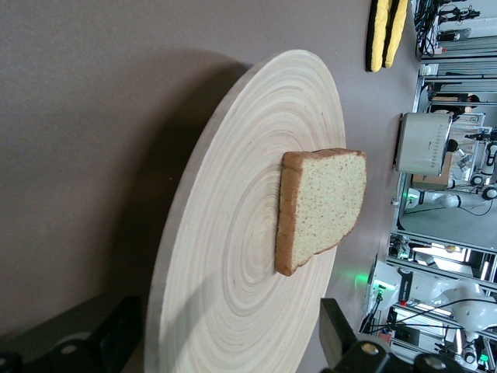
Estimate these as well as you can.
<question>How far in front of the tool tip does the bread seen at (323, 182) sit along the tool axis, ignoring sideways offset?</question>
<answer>5.1 inches</answer>
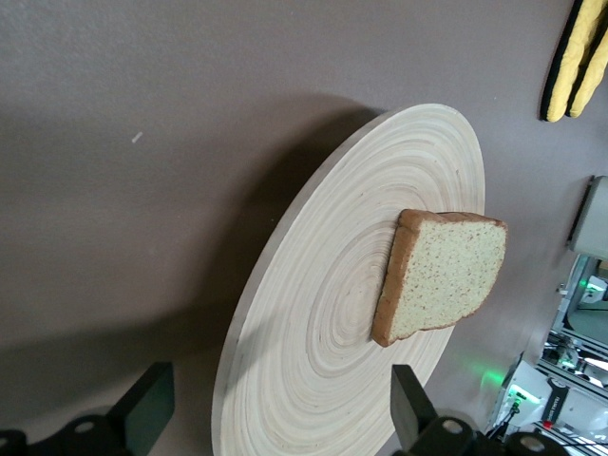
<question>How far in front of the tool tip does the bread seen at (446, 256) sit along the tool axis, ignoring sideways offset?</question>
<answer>5.7 inches</answer>
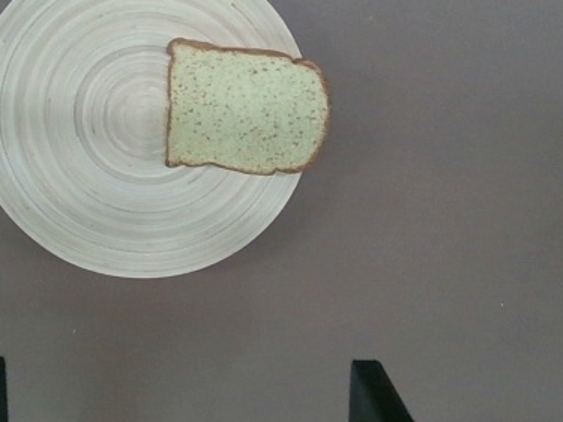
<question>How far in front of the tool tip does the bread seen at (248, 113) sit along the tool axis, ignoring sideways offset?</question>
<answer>13.9 inches</answer>
